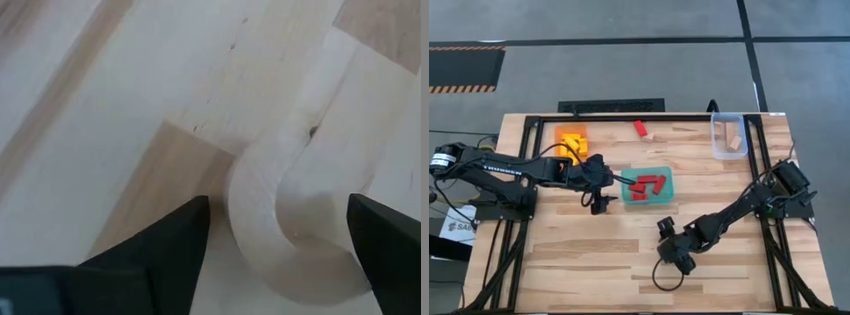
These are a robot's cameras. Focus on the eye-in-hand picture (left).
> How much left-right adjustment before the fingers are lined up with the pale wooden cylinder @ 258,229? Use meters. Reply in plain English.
Looks like 0.009 metres left.
